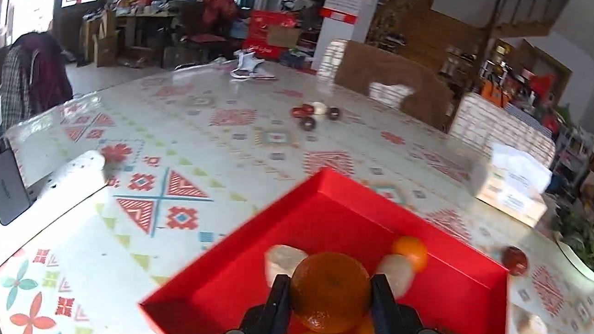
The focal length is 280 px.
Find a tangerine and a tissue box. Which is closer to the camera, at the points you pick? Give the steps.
Tangerine: at (330, 285), depth ≈ 10.8 cm
Tissue box: at (491, 188), depth ≈ 41.7 cm
Comparison: 10.8 < 41.7
Closer: tangerine
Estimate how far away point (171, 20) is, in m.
2.424
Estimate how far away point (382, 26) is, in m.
3.128
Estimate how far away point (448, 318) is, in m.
0.232
